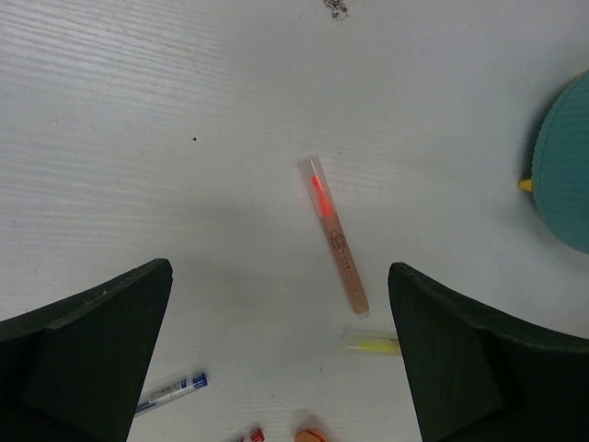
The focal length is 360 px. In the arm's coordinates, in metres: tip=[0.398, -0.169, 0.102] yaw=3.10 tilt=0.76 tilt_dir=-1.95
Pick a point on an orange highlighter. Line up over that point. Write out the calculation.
Orange highlighter: pixel (311, 169)
Spot straight below the gripper: (243, 232)
Error right in the image: about 0.043 m
Error up in the image: about 0.039 m
Image right, in the arm's axes = (cos(yaw), sin(yaw)) = (cos(3.10), sin(3.10)) = (-0.999, 0.042)
Image up, in the arm's axes = (-sin(yaw), cos(yaw)) = (-0.042, -0.999)
Move = error right * image right + error up * image up = 0.043 * (-0.999, 0.042) + 0.039 * (-0.042, -0.999) = (-0.045, -0.037) m
Target = tip + move = (0.398, -0.169) + (-0.045, -0.037) = (0.353, -0.206) m
Distance to move = sqrt((-0.045)^2 + (-0.037)^2) = 0.058 m
Already lined up (within 0.02 m)? 0.058 >= 0.02, so no
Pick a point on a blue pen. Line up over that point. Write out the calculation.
Blue pen: pixel (168, 393)
Spot straight below the gripper: (243, 232)
Error right in the image: about -0.051 m
Error up in the image: about -0.106 m
Image right, in the arm's axes = (cos(yaw), sin(yaw)) = (cos(3.10), sin(3.10)) = (-0.999, 0.042)
Image up, in the arm's axes = (-sin(yaw), cos(yaw)) = (-0.042, -0.999)
Move = error right * image right + error up * image up = -0.051 * (-0.999, 0.042) + (-0.106) * (-0.042, -0.999) = (0.055, 0.104) m
Target = tip + move = (0.398, -0.169) + (0.055, 0.104) = (0.453, -0.065) m
Distance to move = sqrt(0.055^2 + 0.104^2) = 0.118 m
Already lined up (within 0.02 m)? 0.118 >= 0.02, so no
